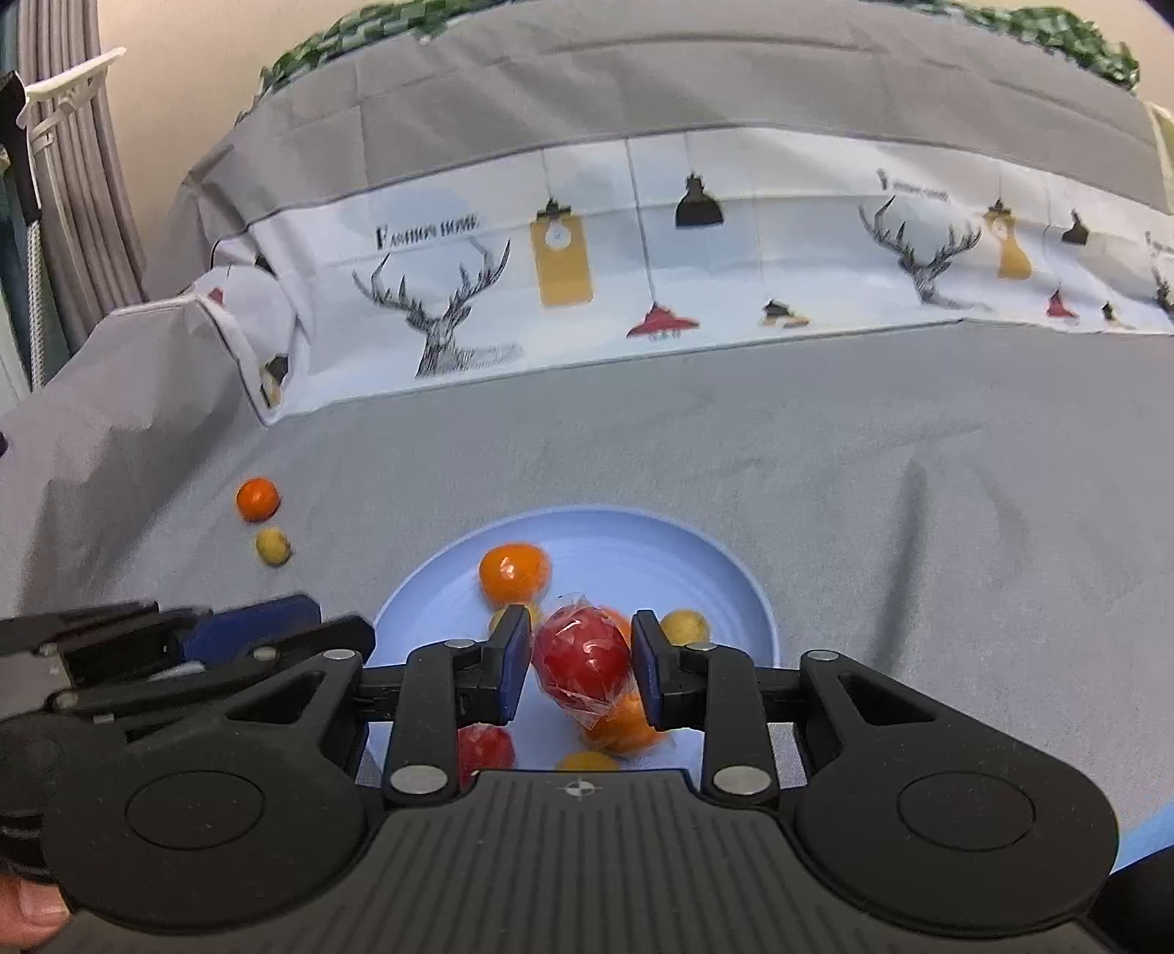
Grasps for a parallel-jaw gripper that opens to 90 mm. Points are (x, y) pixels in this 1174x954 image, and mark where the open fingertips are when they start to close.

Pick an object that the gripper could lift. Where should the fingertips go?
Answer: [[256, 561], [304, 548]]

